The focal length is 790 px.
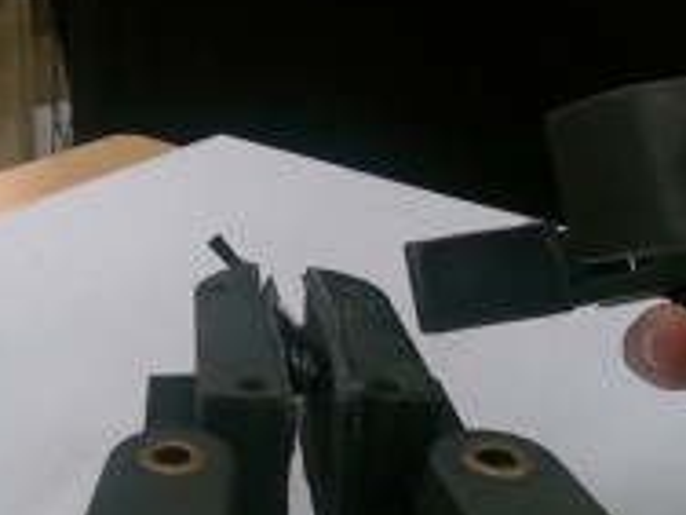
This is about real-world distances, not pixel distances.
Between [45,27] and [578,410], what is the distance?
1748 millimetres

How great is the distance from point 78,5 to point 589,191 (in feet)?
4.917

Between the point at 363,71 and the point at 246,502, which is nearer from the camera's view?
the point at 246,502

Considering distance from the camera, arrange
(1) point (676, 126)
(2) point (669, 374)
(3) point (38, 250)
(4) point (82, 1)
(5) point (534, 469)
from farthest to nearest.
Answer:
(4) point (82, 1) > (3) point (38, 250) > (2) point (669, 374) > (1) point (676, 126) > (5) point (534, 469)

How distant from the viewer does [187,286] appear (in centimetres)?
40.2

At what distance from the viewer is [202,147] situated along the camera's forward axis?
23.39 inches

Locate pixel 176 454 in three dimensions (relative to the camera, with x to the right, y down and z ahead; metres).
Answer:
(-0.016, 0.019, 0.075)

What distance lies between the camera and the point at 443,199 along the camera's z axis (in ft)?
1.794

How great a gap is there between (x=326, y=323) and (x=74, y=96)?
159.2cm

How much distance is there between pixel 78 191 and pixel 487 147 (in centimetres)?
76.1

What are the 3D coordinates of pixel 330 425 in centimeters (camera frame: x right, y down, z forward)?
(-0.2, 1.9, 8.8)

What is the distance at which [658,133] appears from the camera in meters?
0.144

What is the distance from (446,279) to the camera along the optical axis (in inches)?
7.86

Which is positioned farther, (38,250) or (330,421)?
(38,250)

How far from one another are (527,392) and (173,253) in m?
0.199

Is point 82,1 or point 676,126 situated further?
point 82,1

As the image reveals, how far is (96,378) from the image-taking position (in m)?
0.321

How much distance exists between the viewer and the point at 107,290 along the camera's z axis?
39.0 cm

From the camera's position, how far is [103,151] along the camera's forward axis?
62.5cm

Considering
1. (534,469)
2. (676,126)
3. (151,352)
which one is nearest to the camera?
(534,469)

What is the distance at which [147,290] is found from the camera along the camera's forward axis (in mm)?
392

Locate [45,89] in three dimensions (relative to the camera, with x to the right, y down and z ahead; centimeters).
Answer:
(-71.0, -40.5, 184.5)

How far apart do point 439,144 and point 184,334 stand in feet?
2.878
